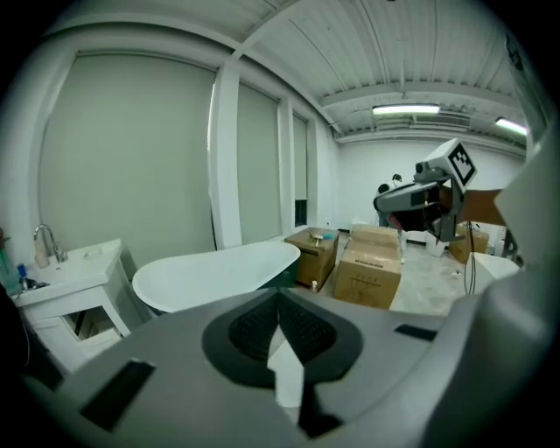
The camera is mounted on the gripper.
In this photo, of pixel (199, 196) and pixel (276, 210), the more distant one is pixel (276, 210).
The camera sees pixel (311, 104) at a depth of 1.95 m.
In the comparison between pixel (364, 182) and pixel (255, 154), the closer to the camera is pixel (255, 154).
The estimated depth of pixel (281, 211) from the camera is 1.90 m.
The distance between the lens and pixel (310, 208) is 2.57 m.
